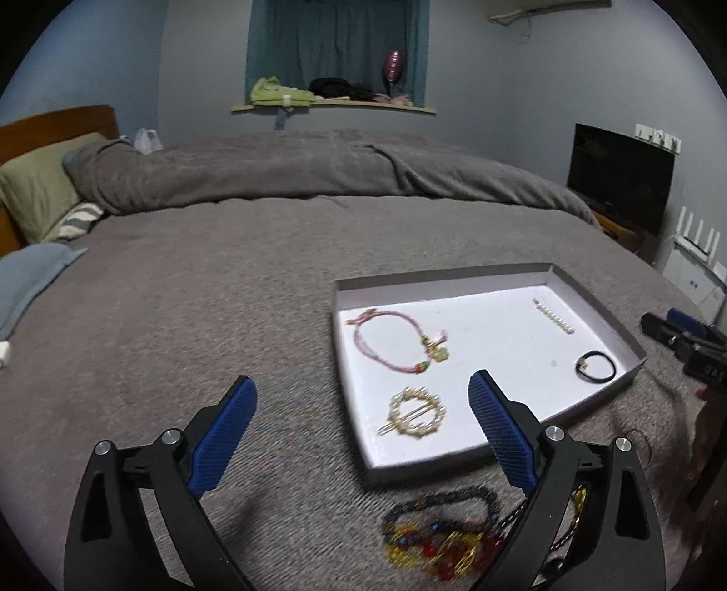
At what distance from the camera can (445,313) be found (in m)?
0.28

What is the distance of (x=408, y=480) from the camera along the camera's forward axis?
14.5 centimetres

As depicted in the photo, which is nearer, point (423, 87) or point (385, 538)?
point (385, 538)

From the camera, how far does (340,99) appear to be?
5.812ft

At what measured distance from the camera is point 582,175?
3.802 ft

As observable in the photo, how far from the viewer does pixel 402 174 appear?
652mm

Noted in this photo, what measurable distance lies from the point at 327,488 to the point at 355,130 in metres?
1.29

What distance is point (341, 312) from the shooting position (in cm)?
28.4

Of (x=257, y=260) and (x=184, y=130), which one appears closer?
(x=257, y=260)

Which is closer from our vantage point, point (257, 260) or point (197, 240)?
point (257, 260)

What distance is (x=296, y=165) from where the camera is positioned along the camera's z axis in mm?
637

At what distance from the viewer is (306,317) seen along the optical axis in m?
0.28

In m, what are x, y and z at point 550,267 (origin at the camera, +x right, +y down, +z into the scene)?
(0.251, -0.044, 0.316)

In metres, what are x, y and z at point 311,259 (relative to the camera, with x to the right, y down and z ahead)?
(-0.073, -0.055, 0.379)

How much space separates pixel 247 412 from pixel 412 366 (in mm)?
154

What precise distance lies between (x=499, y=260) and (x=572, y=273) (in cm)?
14.4

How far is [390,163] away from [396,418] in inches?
25.34
